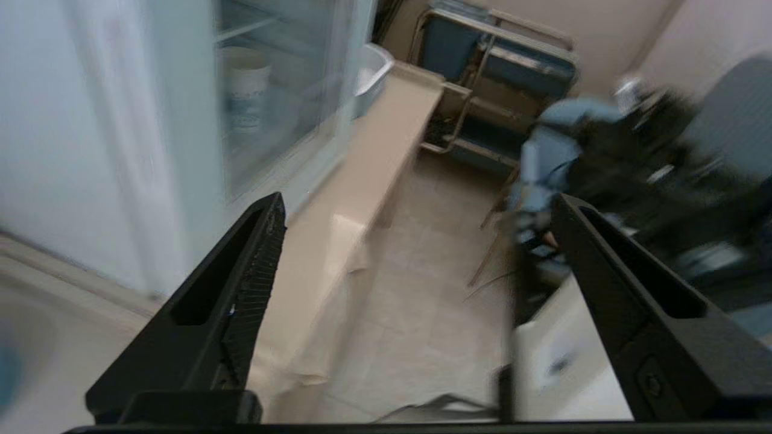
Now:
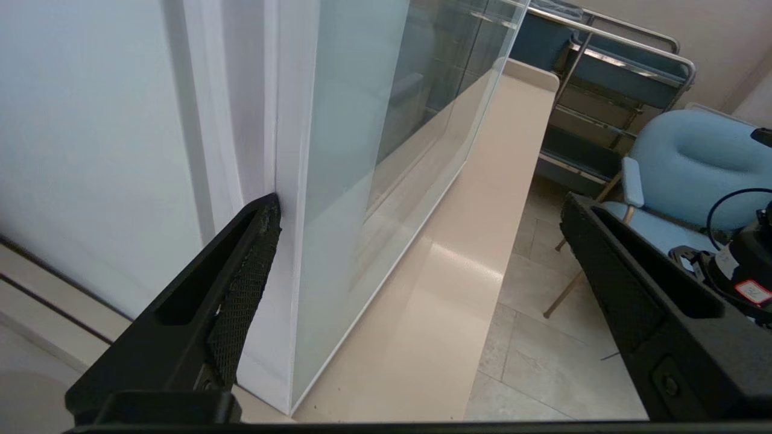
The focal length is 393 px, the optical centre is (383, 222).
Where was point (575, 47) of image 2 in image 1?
[481, 47]
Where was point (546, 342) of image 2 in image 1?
[470, 308]
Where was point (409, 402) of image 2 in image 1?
[276, 305]
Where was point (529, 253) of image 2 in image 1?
[456, 232]
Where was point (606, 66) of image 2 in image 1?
[509, 63]
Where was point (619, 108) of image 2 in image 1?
[529, 99]
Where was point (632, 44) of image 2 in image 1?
[528, 45]
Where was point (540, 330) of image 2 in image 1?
[465, 298]
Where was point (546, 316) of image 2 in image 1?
[470, 285]
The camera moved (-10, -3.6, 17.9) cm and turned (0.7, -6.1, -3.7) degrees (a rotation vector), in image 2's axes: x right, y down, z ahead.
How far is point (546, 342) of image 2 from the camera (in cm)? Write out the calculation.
In image 1: (470, 308)
Lens distortion: small
Corrected for the turn = (470, 308) rotated by (-0.7, 6.1, 3.7) degrees = (509, 323)
Disparity in x = 509 - 546 = -37 px
Pixels from centre = 509 - 383 = 126 px
Depth = (focal length * move right - pixels from centre * move ahead) / disparity = (393 * (-10) - 126 * 17.9) / (-37) = (-3930 - 2255.4) / (-37) = -6185.4 / (-37) = 167.2 cm
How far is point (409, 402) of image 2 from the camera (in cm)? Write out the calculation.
In image 1: (276, 305)
Lens distortion: small
Corrected for the turn = (276, 305) rotated by (-0.7, 6.1, 3.7) degrees = (314, 302)
Disparity in y = 302 - 402 = -100 px
Pixels from centre = 302 - 222 = 80 px
Depth = (focal length * move down - pixels from centre * move ahead) / disparity = (393 * (-3.6) - 80 * 17.9) / (-100) = (-1414.8 - 1432) / (-100) = -2846.8 / (-100) = 28.5 cm
